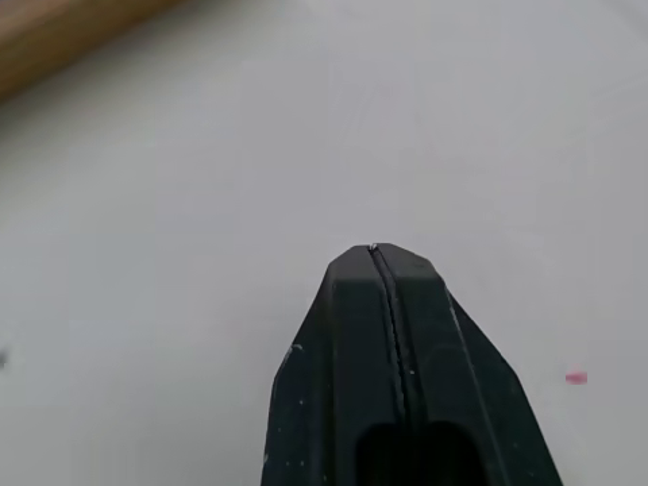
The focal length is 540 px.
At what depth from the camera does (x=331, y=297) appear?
0.236 feet

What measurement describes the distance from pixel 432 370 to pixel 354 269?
0.021m

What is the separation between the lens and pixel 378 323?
0.068m

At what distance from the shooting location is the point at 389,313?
0.069m

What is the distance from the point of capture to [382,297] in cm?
7.1

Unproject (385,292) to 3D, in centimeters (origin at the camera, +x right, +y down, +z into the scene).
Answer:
(0.8, 0.7, 7.3)

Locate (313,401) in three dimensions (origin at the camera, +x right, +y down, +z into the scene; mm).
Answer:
(-1, 18, 63)

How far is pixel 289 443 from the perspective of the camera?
59 millimetres

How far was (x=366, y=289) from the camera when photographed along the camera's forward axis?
72 mm

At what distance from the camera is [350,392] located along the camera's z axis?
0.061m

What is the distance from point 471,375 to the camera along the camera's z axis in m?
0.062

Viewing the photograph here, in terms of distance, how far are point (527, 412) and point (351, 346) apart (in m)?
0.021

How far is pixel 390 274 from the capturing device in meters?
0.076

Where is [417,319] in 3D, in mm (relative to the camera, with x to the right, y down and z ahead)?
(12, 10, 68)
